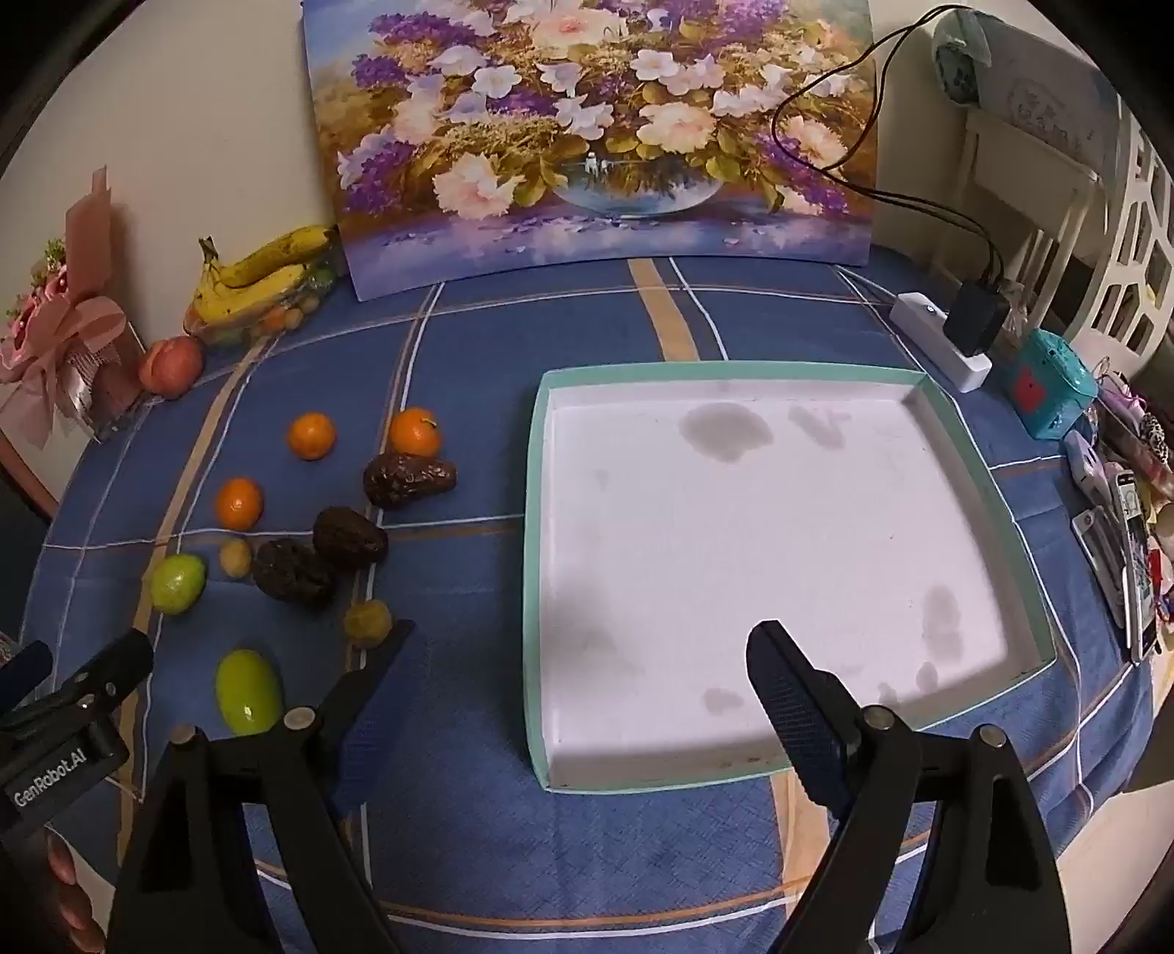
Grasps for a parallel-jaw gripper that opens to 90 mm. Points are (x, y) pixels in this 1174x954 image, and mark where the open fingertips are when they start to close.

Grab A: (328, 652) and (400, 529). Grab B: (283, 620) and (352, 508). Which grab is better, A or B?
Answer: B

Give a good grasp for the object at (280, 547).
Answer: [[269, 625], [301, 525]]

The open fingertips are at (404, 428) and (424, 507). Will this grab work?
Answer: Yes

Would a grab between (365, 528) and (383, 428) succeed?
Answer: No

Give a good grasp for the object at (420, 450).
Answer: [[369, 451], [495, 454]]

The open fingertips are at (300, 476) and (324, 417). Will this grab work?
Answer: Yes

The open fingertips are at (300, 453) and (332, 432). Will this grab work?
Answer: No

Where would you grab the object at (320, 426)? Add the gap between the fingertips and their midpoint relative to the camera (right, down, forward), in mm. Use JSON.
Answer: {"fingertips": [[284, 467], [349, 418]], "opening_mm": 61, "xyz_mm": [-194, -44, 281]}

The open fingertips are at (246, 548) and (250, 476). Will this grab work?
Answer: No

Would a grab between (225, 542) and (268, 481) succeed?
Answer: Yes

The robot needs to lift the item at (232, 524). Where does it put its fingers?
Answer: [[221, 543], [270, 478]]

